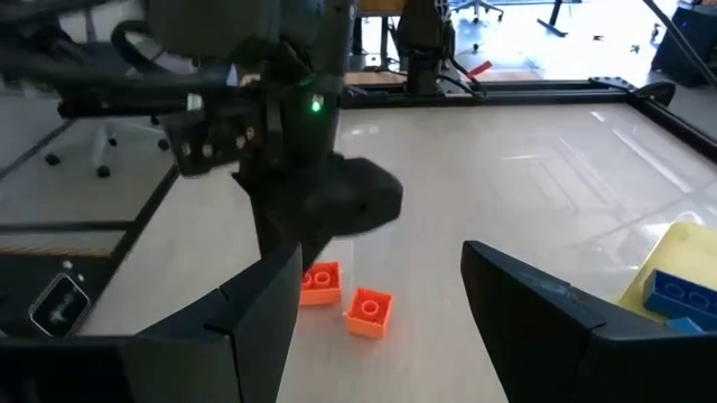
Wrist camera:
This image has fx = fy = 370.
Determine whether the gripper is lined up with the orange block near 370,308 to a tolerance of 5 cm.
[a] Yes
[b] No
b
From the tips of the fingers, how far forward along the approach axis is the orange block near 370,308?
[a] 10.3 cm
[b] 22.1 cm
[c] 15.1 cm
c
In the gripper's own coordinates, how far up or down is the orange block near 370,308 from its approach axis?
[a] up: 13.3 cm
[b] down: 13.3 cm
b
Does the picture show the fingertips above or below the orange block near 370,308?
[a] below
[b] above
b
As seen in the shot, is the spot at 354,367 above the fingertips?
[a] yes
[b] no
b
